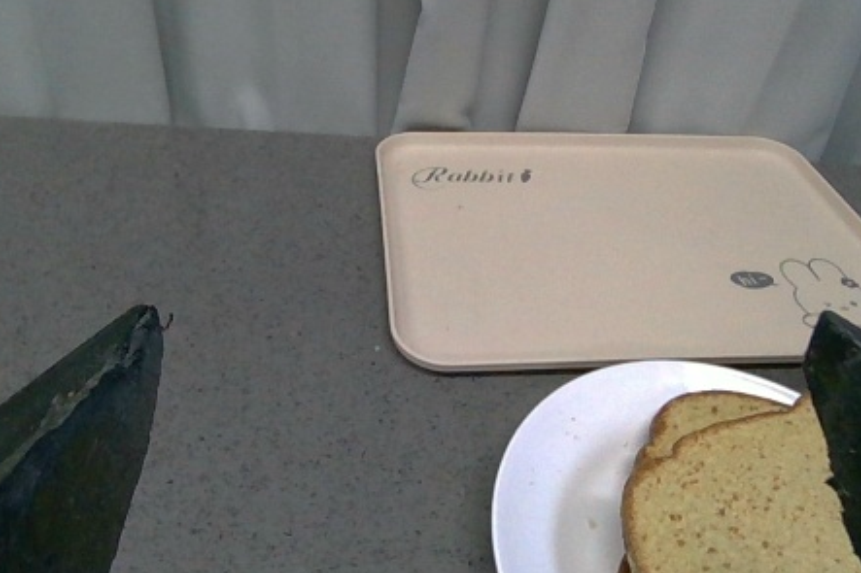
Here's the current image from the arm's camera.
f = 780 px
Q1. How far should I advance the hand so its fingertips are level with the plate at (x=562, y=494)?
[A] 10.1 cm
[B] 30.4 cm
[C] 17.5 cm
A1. C

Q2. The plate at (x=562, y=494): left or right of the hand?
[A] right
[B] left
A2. A

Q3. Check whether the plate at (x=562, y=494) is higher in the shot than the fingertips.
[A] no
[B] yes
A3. A

